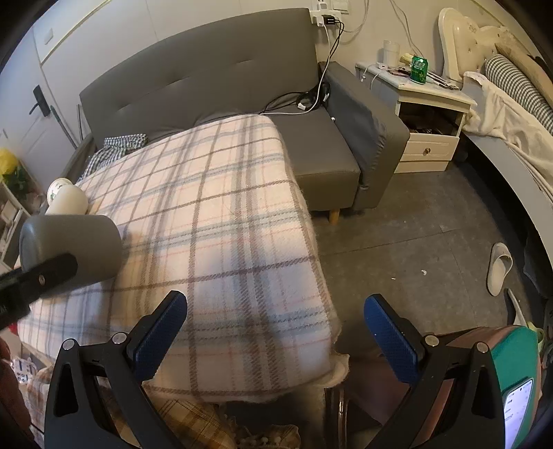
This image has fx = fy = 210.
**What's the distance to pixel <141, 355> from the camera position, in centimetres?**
5.7 cm

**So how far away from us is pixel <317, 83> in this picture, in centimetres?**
70.5 cm

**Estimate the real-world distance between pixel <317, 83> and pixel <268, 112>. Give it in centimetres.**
24.7 cm

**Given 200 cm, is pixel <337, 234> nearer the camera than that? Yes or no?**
yes

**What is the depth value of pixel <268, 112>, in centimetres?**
74.1 cm

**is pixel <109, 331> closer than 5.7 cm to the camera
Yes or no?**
no

